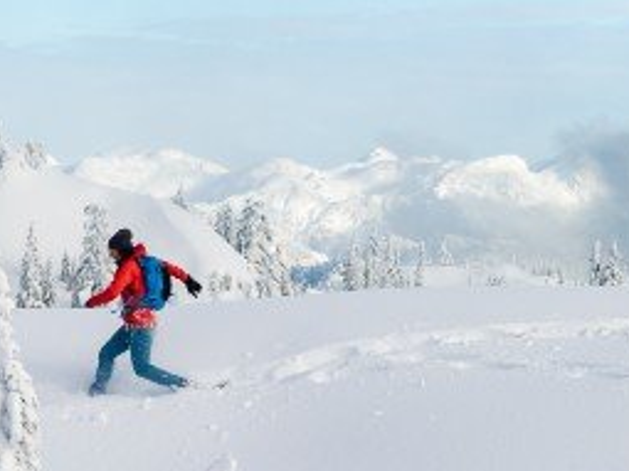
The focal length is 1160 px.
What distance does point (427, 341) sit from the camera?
15803 millimetres

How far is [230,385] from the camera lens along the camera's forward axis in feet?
48.2

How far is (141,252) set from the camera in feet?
50.2

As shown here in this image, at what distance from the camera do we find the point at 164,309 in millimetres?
17132

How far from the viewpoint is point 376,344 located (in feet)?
51.8

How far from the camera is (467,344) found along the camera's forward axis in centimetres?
1555

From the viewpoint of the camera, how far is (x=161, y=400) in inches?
564

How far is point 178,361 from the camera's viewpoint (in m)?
15.9

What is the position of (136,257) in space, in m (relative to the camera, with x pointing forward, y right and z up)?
(15.26, -2.34, -0.29)

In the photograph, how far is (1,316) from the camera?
33.1ft

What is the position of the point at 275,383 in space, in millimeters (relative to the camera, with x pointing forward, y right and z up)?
(14575, -495, -1852)

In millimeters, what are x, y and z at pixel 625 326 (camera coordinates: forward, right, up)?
(16590, 4115, -1247)
